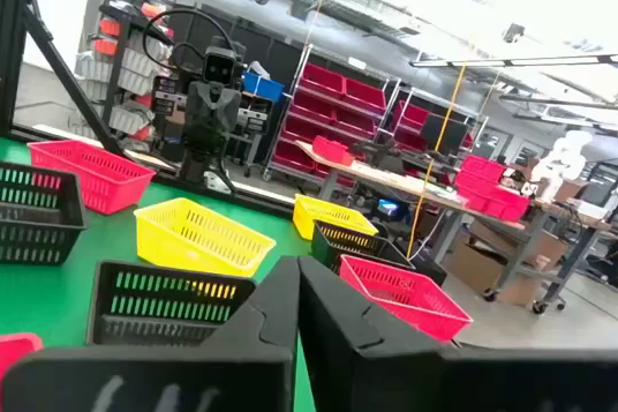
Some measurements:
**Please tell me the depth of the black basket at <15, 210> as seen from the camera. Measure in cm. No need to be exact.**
43 cm

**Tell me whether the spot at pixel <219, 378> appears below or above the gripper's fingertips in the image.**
below

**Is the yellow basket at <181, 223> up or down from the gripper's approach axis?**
down

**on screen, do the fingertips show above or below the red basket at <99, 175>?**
below

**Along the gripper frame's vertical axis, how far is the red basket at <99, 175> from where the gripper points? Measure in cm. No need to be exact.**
down: 8 cm

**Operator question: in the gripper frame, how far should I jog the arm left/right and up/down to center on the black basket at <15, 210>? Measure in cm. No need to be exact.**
left: 30 cm, down: 10 cm

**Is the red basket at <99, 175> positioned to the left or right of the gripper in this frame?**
left

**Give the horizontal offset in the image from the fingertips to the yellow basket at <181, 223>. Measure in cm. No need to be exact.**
left: 12 cm

